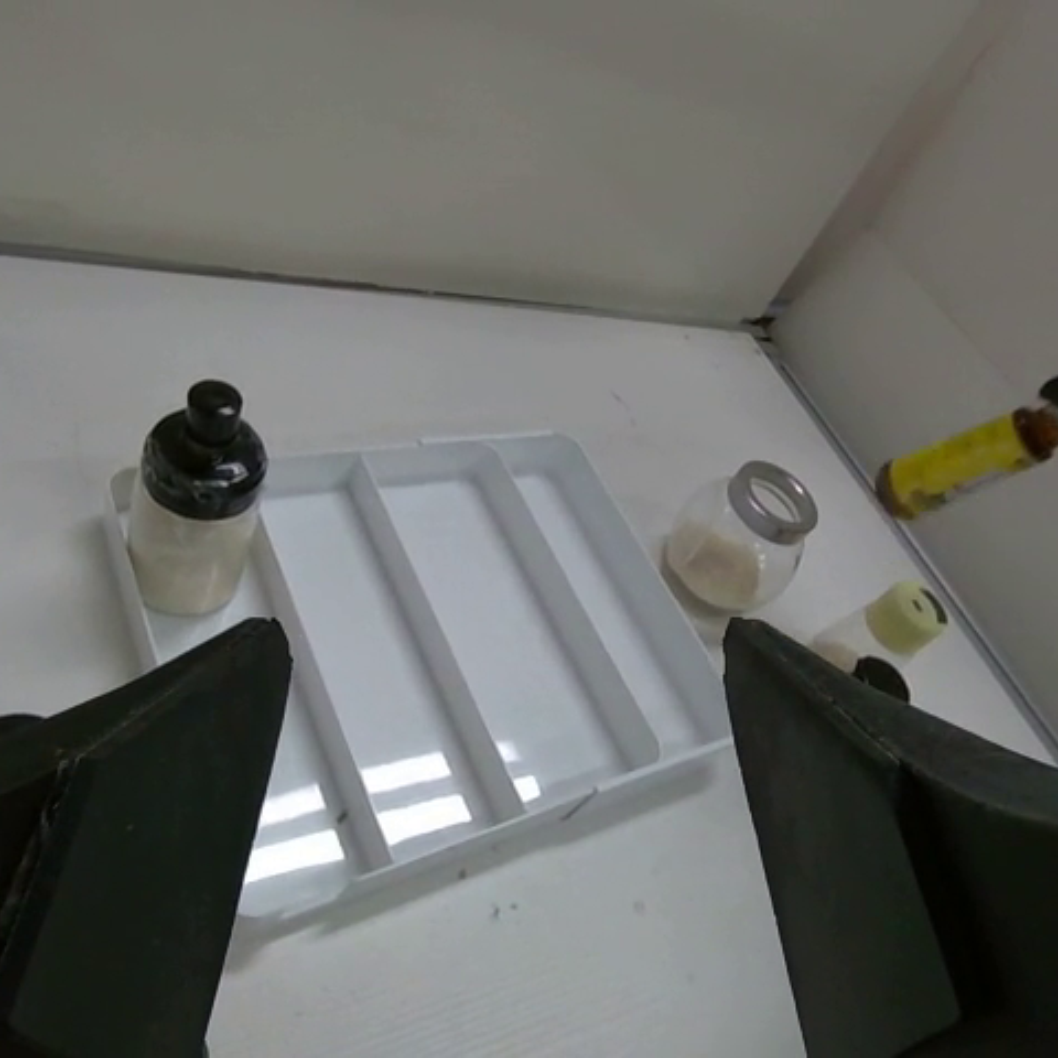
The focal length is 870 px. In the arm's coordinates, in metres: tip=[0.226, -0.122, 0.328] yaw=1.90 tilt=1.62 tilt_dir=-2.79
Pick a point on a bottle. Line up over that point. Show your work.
Bottle: pixel (201, 479)
Where the gripper would land: (224, 1043)
Offset right in the image ≈ -0.077 m
Offset up in the image ≈ 0.209 m
Image right, in the arm's axes = (cos(yaw), sin(yaw)) = (cos(1.90), sin(1.90)) = (-0.323, 0.946)
Image up, in the arm's axes = (-sin(yaw), cos(yaw)) = (-0.946, -0.323)
Move = offset right × image right + offset up × image up = -0.077 × (-0.323, 0.946) + 0.209 × (-0.946, -0.323) = (-0.173, -0.140) m
New position = tip + move = (0.226, -0.122) + (-0.173, -0.140) = (0.053, -0.262) m
Distance to move = √((-0.173)² + (-0.140)²) = 0.223 m
Lined up before the move (within 0.02 m)? 0.223 ≥ 0.02, so no
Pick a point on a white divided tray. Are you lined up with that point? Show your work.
White divided tray: pixel (499, 673)
Where the gripper would land: (224, 1043)
Offset right in the image ≈ 0.118 m
Offset up in the image ≈ 0.220 m
Image right, in the arm's axes = (cos(yaw), sin(yaw)) = (cos(1.90), sin(1.90)) = (-0.323, 0.946)
Image up, in the arm's axes = (-sin(yaw), cos(yaw)) = (-0.946, -0.323)
Move = offset right × image right + offset up × image up = 0.118 × (-0.323, 0.946) + 0.220 × (-0.946, -0.323) = (-0.246, 0.041) m
New position = tip + move = (0.226, -0.122) + (-0.246, 0.041) = (-0.020, -0.081) m
Distance to move = √((-0.246)² + 0.041²) = 0.249 m
Lined up (within 0.02 m)? 0.249 ≥ 0.02, so no
